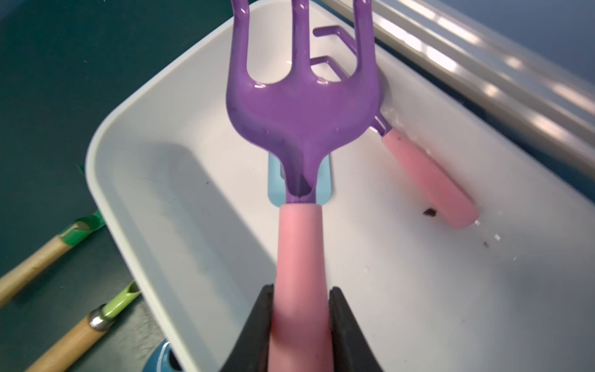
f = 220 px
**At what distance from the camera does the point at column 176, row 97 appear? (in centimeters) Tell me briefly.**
Along the camera's viewing axis, the point at column 176, row 97 is 19.5 cm out.

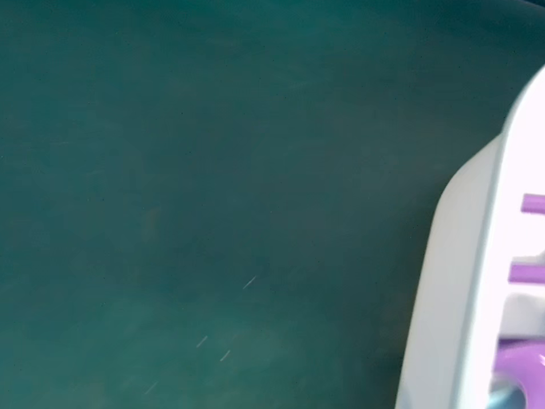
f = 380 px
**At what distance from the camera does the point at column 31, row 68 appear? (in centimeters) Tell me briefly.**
Along the camera's viewing axis, the point at column 31, row 68 is 16.8 cm out.

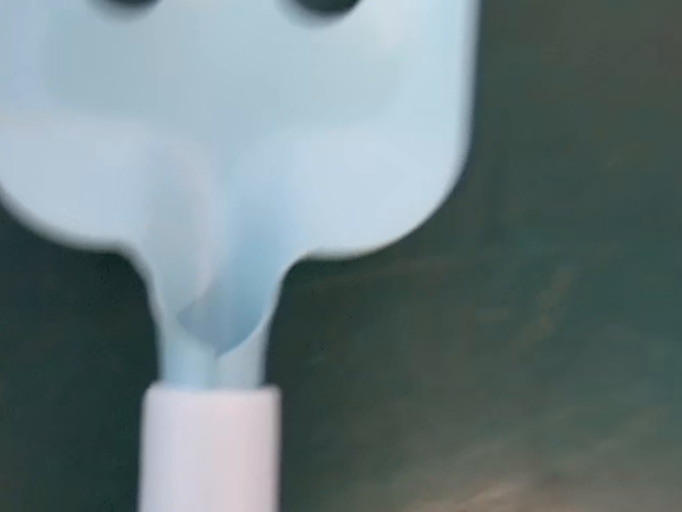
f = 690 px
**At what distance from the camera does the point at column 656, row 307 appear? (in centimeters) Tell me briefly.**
Along the camera's viewing axis, the point at column 656, row 307 is 11.3 cm out.

